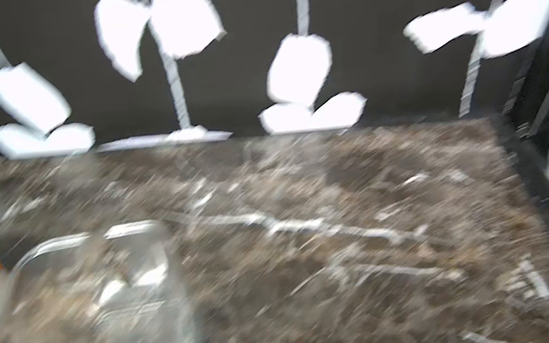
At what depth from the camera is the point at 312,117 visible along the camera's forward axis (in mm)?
547

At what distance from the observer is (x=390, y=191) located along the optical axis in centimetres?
43.6

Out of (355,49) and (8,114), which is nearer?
(355,49)

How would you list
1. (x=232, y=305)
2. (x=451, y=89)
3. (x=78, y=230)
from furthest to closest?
(x=451, y=89)
(x=78, y=230)
(x=232, y=305)

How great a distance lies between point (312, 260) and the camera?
1.253ft

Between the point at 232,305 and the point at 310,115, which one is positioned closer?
the point at 232,305

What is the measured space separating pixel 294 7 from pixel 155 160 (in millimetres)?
253

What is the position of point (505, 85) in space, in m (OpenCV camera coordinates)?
(0.314, -0.106, 0.514)

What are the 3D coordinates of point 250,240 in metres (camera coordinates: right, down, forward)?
(-0.026, 0.072, 0.408)

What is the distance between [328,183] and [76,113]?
1.196ft

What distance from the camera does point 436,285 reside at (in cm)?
34.9

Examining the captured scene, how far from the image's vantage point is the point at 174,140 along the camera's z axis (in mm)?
559

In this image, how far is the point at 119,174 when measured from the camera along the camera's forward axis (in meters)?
0.500

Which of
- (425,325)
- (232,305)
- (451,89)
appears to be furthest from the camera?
(451,89)

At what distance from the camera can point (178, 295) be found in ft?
1.214

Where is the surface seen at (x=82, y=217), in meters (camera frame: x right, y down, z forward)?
(-0.231, 0.054, 0.457)

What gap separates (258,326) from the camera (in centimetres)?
33.9

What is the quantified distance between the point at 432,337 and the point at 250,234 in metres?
0.205

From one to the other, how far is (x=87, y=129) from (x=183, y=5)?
0.763 feet

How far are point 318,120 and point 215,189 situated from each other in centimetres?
18.4

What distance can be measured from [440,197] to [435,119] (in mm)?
141

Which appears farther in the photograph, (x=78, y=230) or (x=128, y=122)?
(x=128, y=122)

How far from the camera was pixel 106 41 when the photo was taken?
0.478 metres
